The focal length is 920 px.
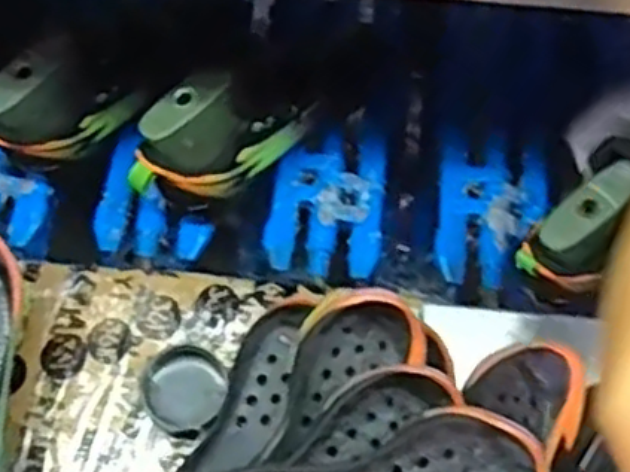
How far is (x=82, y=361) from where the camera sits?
2.269 ft

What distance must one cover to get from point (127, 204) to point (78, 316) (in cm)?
11.2

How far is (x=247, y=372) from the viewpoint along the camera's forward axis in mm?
654

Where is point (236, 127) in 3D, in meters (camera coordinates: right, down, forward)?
(-0.059, -0.082, 0.698)

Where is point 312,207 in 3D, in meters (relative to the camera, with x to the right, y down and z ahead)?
(-0.002, -0.023, 0.766)

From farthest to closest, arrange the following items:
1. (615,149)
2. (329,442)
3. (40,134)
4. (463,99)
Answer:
(463,99) > (40,134) > (615,149) > (329,442)

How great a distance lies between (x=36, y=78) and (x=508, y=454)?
16.80 inches

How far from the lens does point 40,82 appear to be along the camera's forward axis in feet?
2.253

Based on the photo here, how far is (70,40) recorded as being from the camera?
2.225 feet

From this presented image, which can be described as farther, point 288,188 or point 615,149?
point 288,188

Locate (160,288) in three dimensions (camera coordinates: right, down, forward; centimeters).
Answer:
(-11.7, 4.0, 70.7)

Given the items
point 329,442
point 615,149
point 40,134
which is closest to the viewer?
point 329,442

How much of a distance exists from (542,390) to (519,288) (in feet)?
0.376

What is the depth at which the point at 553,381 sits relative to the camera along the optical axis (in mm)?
638

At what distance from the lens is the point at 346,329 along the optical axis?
2.030 ft

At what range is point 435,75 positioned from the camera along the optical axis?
862 millimetres

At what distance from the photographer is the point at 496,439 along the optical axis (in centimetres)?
54.1

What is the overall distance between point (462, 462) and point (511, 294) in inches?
8.82

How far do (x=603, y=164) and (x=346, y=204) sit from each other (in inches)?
8.56

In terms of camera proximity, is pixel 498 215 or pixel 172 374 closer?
pixel 172 374

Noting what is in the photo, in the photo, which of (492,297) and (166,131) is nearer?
(166,131)

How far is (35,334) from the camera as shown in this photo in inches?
27.38

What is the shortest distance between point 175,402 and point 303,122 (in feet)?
0.790
